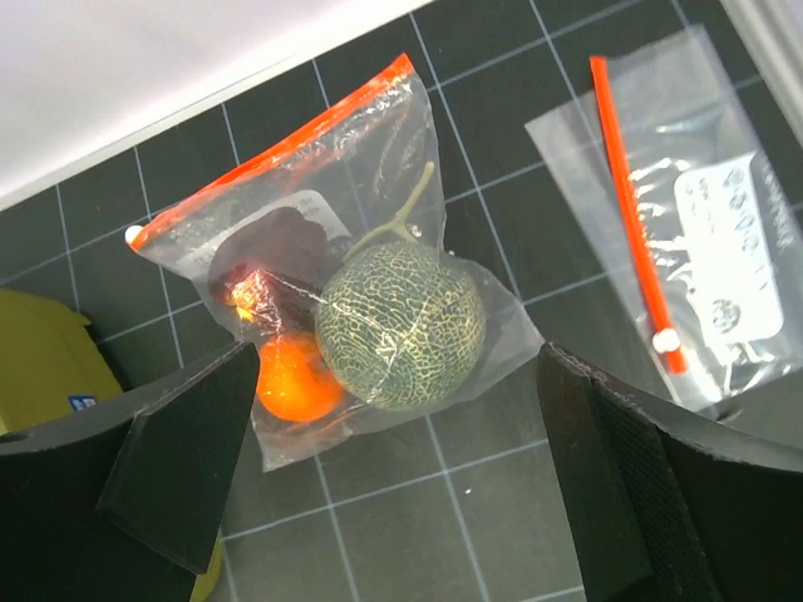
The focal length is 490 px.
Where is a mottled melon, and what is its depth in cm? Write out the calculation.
Position in the image: (399, 314)
Opposite edges: (339, 380), (464, 270)
Apparent size = √((464 − 339)² + (380 − 270)²) = 167 px
Physical size ≈ 11.1 cm
Depth = focal length × physical size ÷ apparent size = 490 × 11.1 ÷ 167 = 32.6 cm
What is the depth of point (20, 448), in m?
0.06
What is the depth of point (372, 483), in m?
0.41
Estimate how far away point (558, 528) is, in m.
0.37
